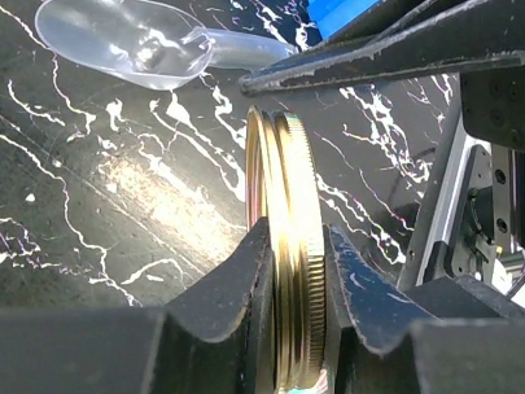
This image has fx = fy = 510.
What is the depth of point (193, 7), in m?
0.422
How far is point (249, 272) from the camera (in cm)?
10.1
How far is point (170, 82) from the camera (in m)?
0.343
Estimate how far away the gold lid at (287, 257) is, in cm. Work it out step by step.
Real size ≈ 7.2 cm
Edges: (272, 113), (302, 388)
Size in the image = √((302 − 272)² + (388 − 113)²) = 277 px
Depth = focal length × real size ÷ size in the image = 510 × 7.2 ÷ 277 = 13.3 cm
